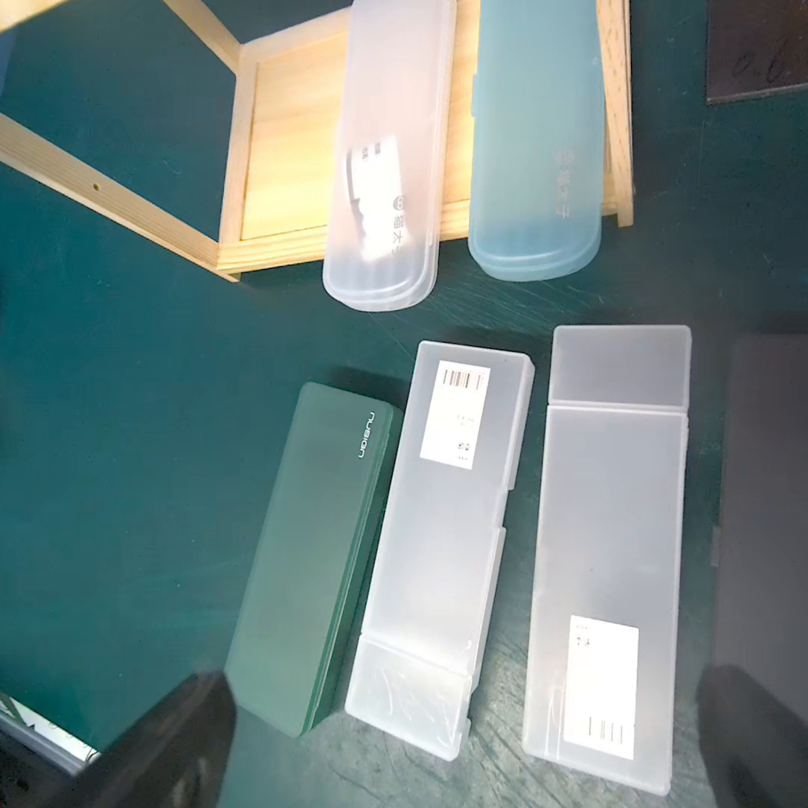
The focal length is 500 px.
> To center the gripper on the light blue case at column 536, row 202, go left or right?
right
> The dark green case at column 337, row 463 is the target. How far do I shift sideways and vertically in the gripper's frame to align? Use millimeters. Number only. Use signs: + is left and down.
(76, 74)
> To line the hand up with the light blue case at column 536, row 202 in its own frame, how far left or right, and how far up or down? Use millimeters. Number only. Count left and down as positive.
(-45, -68)
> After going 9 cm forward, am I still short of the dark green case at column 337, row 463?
Yes
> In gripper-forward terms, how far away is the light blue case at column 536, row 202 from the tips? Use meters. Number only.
0.24
